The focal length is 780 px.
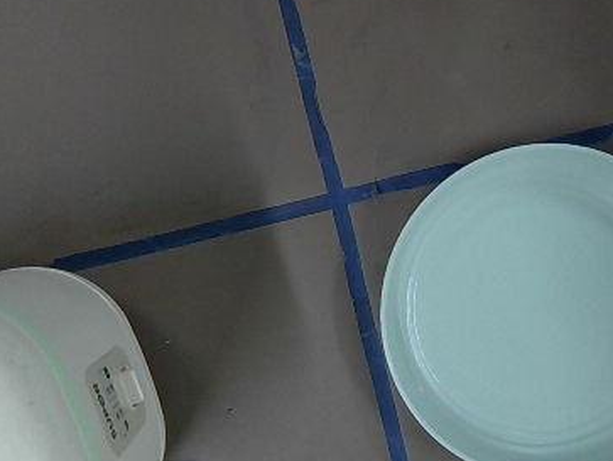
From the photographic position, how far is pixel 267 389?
0.491 m

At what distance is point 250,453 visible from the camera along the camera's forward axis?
0.494 metres

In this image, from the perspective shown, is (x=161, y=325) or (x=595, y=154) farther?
(x=161, y=325)

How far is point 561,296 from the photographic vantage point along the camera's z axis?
472mm

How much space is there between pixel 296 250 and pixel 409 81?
0.412 feet

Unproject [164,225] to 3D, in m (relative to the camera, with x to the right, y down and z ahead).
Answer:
(-0.086, -0.003, 0.488)

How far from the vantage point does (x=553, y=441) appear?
18.66 inches

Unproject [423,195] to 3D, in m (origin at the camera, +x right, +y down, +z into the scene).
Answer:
(0.072, -0.022, 0.479)

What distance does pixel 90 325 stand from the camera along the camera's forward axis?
41.0cm

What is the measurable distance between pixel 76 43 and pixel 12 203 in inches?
4.12

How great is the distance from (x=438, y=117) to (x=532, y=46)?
74mm

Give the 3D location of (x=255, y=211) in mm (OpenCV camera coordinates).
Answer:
(-31, -12, 485)

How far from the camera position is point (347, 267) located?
48.4cm

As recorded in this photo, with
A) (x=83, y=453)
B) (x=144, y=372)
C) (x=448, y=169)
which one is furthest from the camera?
(x=448, y=169)

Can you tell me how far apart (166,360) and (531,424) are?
0.227 metres

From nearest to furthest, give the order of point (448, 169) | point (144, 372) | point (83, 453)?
1. point (83, 453)
2. point (144, 372)
3. point (448, 169)

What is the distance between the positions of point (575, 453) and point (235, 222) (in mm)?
251

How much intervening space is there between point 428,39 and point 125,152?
19.8 cm

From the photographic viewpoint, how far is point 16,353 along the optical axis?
0.325m

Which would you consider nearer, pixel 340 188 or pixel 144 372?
pixel 144 372

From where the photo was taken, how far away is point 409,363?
0.470 m

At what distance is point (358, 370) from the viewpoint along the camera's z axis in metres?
0.488

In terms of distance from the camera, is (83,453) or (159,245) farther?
(159,245)
